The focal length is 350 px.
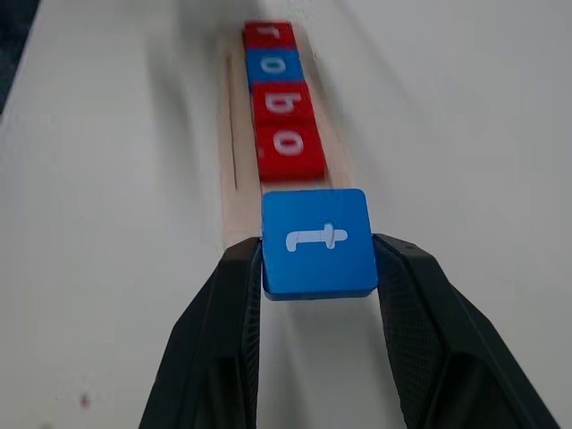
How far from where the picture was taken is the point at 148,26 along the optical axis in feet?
0.74

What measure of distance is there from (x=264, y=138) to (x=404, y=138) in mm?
81

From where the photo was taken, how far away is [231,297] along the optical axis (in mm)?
70

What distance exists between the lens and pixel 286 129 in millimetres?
158

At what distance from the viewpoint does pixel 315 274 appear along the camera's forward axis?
9.3 cm

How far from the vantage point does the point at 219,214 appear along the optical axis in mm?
158

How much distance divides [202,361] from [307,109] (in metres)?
0.13

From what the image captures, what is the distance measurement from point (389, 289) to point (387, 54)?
0.626 feet

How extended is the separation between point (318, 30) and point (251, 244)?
0.20 metres

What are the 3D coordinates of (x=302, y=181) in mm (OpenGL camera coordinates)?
(9, 14, -152)

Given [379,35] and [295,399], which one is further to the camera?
[379,35]

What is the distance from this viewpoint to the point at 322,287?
0.09 m

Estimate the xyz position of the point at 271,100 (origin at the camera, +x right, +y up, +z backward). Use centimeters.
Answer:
(-0.5, 5.4, -16.6)

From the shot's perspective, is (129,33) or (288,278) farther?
(129,33)

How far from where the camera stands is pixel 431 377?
0.206 feet

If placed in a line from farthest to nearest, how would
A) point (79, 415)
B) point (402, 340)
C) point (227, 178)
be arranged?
point (227, 178), point (79, 415), point (402, 340)

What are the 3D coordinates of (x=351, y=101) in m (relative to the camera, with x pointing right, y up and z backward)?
(0.040, 0.065, -0.202)

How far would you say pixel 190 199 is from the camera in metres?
0.16

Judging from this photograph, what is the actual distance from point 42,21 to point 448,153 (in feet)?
0.86

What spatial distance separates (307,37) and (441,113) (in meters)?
0.10

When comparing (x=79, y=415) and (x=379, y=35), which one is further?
(x=379, y=35)

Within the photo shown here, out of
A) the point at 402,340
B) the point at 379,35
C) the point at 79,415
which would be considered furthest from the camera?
the point at 379,35

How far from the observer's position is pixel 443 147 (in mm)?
187
